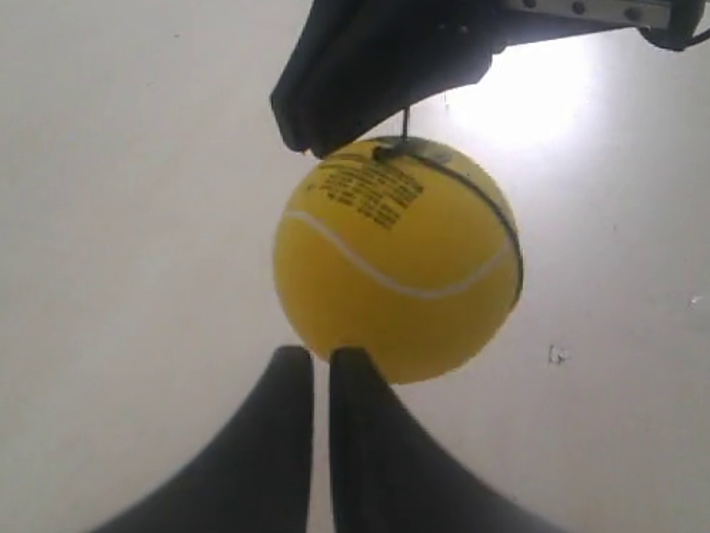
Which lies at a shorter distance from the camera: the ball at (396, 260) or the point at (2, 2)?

The ball at (396, 260).

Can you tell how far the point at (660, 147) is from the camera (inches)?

About 18.2 inches.

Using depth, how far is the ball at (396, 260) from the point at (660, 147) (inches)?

About 15.3 inches.

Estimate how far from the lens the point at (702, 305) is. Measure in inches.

About 14.1 inches.

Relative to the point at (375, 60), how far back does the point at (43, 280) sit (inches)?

About 6.7 inches.

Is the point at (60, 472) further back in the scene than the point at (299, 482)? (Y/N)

Y.

